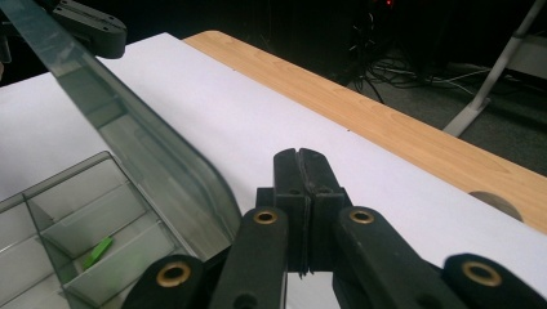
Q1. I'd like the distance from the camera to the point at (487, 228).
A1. 231 mm

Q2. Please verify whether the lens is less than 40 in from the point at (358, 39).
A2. no

